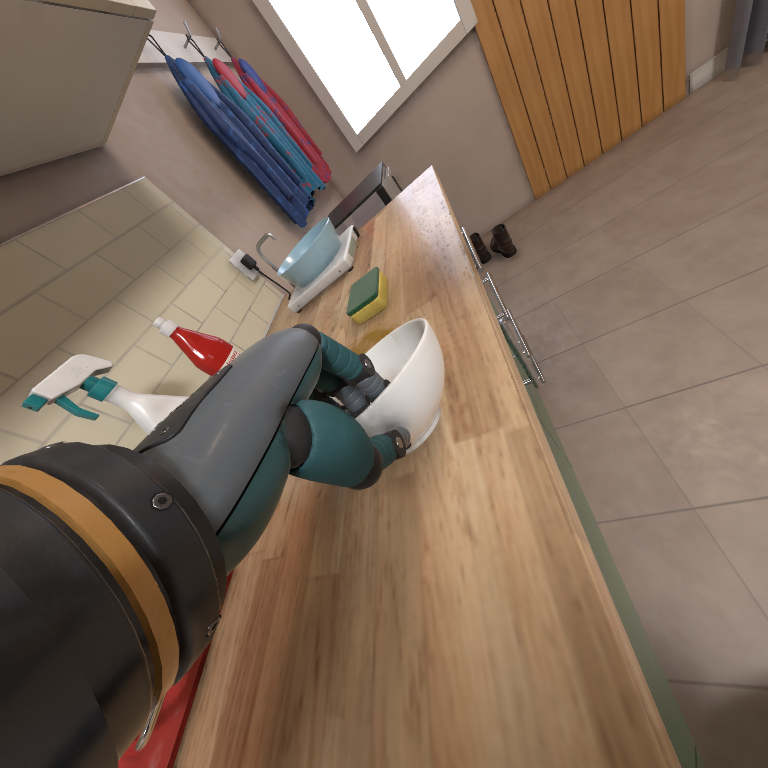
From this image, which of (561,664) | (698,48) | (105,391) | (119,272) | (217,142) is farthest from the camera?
(698,48)

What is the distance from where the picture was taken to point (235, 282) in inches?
33.97

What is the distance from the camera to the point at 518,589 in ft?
0.540

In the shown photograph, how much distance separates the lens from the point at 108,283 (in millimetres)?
586

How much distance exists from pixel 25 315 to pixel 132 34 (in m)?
0.570

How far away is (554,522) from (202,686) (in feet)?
1.208

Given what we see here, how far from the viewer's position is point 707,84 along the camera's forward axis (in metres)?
1.513

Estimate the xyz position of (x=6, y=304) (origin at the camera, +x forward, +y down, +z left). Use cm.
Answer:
(45.6, -12.7, 60.5)

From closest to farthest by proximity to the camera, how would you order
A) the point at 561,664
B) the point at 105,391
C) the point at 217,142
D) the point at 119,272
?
the point at 561,664, the point at 105,391, the point at 119,272, the point at 217,142

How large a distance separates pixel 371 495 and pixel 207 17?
2370mm

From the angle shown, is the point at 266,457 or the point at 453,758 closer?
the point at 266,457

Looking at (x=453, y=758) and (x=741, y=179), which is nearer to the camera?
(x=453, y=758)

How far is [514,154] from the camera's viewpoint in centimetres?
177.4

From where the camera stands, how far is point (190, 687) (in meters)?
0.272

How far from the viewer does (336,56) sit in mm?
1479

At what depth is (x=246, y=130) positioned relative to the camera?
1116 mm

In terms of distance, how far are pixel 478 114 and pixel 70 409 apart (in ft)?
7.359

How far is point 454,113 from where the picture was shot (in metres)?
1.639

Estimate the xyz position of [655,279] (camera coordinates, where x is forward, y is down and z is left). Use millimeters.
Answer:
(1136, -417, -1082)

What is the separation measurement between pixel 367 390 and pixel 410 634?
0.536 ft

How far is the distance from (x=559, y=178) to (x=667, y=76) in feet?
1.890

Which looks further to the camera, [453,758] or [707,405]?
[707,405]

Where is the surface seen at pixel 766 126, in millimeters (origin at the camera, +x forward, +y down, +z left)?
(1182, -1068, -1587)
